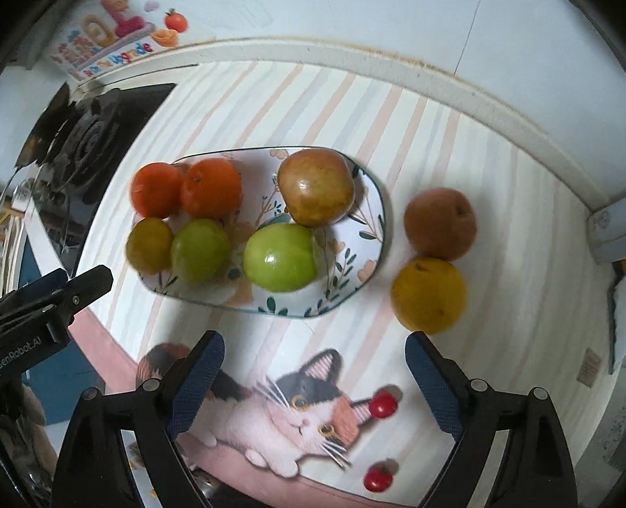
Q1. From the camera, how far is the brown fruit at pixel <440, 225> in inches? Format: JSON
A1. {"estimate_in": 6.4}

Q2. From this vantage point, how far off is the brownish-green fruit at pixel <315, 188> in inches? Format: JSON
A2. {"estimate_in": 6.7}

Q3. What's the straight distance from the brown fruit at pixel <440, 225> over to the yellow fruit at pixel <429, 294> in inches? Format: JSON
A3. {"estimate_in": 2.0}

Q4. Say whether the yellow fruit at pixel <429, 294> is located less than 3 in from the camera that shot this. Format: JSON
A4. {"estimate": false}

